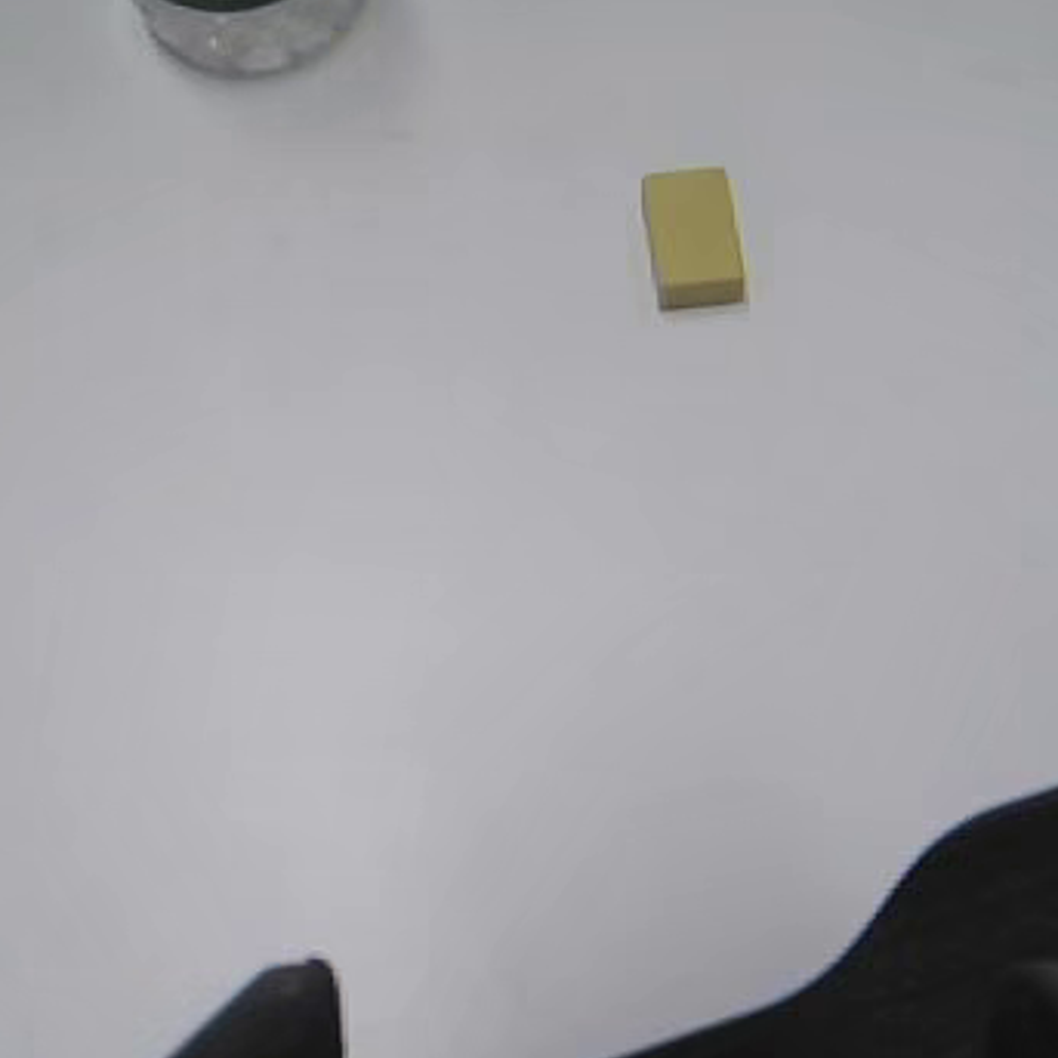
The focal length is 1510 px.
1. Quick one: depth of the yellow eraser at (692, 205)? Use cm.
37.4
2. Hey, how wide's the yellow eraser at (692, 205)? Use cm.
2.1
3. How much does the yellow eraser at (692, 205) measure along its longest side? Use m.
0.035
